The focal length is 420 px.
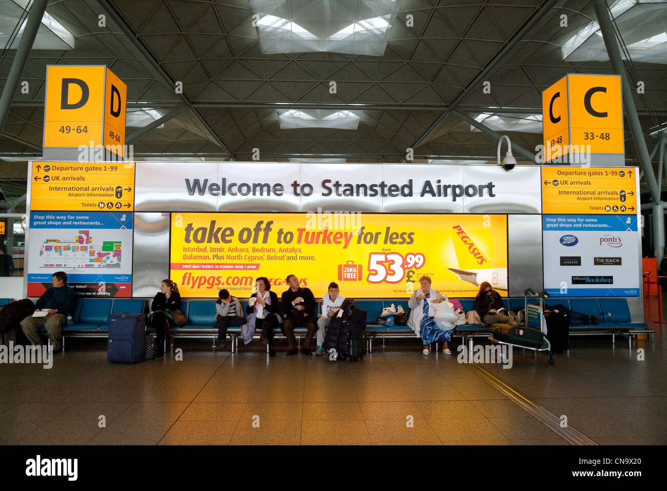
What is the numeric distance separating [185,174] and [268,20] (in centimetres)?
841

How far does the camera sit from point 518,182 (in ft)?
28.1

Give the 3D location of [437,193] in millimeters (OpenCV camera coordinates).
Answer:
(2101, -1043, 8508)

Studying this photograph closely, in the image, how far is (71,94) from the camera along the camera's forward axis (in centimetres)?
856

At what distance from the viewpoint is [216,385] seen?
5379 millimetres

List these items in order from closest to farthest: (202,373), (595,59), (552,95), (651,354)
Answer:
(202,373) < (651,354) < (552,95) < (595,59)

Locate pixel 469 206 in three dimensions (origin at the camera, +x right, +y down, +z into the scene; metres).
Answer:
(2.76, -0.80, 8.54)

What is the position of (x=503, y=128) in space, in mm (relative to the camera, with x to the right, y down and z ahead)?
(9634, -6640, 23828)

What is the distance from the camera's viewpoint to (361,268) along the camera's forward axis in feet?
27.8

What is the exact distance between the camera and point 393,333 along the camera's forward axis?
7555mm

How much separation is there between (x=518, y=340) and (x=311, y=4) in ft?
38.9

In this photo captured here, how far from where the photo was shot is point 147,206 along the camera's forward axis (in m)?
8.19

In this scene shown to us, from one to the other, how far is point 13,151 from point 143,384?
2890 cm

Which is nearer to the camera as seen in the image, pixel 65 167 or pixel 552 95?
pixel 65 167

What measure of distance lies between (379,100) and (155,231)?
44.0 ft

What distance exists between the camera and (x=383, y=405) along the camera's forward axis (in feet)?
15.2

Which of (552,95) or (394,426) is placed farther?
(552,95)

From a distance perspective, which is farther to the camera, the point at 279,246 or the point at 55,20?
the point at 55,20

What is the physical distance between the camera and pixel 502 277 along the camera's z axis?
336 inches

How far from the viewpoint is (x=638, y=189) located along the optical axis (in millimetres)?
8812

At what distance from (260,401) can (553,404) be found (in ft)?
10.7

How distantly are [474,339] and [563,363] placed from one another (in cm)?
192

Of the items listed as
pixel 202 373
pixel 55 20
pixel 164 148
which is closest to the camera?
pixel 202 373
